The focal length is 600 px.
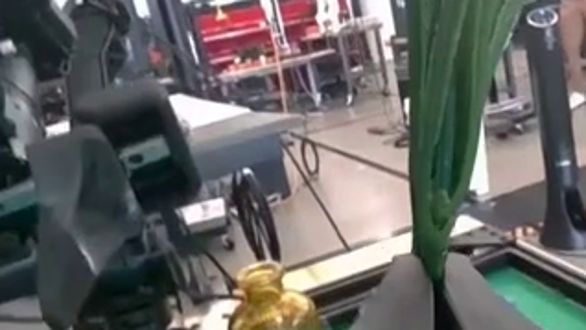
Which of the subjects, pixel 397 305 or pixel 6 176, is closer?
pixel 397 305

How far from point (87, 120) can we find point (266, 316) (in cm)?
20.9

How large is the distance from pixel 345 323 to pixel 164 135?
14.62 inches

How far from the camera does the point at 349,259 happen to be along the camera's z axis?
719 millimetres

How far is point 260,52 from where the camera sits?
5681mm

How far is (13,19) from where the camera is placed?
0.367m

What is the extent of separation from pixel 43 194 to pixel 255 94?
555.1 centimetres

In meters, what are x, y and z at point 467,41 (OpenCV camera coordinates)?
(0.029, -0.020, 0.096)

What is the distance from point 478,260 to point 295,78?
17.193 feet

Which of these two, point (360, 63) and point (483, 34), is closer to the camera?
point (483, 34)

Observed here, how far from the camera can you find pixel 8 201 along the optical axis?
27.7cm

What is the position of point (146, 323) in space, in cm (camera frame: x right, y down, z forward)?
(-12.4, 13.7, 53.0)

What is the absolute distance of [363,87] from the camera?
19.369 feet

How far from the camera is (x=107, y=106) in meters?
0.270

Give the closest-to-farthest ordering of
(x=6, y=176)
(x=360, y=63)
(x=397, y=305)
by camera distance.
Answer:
1. (x=397, y=305)
2. (x=6, y=176)
3. (x=360, y=63)

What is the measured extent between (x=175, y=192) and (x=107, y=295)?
0.240m

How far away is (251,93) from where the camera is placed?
5747 mm

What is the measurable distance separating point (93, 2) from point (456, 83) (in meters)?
0.530

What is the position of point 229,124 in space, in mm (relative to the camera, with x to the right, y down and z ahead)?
(-105, -69, 1057)

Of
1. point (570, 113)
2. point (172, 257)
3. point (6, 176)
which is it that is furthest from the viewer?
point (570, 113)

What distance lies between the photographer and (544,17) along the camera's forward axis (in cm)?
241.9

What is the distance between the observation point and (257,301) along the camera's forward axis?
16.98 inches

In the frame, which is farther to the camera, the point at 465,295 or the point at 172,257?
the point at 172,257
